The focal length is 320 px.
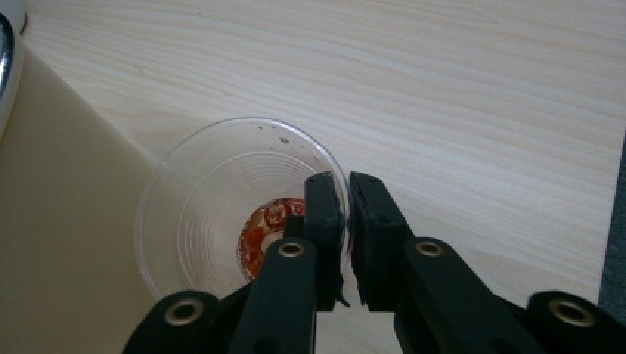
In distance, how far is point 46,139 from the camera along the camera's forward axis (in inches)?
3.94

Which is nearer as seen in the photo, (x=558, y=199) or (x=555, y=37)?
(x=558, y=199)

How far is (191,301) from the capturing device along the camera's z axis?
61 mm

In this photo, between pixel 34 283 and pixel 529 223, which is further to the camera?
pixel 529 223

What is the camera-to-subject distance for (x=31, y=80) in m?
0.099

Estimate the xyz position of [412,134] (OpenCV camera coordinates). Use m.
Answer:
(0.065, -0.027, 0.208)

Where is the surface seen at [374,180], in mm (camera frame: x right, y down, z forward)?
(23, 1, 118)

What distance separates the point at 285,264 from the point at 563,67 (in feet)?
0.795

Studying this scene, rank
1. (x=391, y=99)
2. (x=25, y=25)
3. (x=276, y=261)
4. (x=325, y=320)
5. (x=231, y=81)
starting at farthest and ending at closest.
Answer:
(x=25, y=25), (x=231, y=81), (x=391, y=99), (x=325, y=320), (x=276, y=261)

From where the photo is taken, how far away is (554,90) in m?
0.206

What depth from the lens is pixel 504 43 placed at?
22.7 cm

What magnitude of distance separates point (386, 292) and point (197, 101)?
0.214 meters

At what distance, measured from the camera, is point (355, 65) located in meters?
0.238

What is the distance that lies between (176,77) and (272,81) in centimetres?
8.2

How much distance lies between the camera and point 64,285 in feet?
0.357

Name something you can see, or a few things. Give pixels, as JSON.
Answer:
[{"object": "clear plastic cup", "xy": [214, 214]}]

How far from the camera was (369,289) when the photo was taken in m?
0.083

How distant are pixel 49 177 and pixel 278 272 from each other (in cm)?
8.5
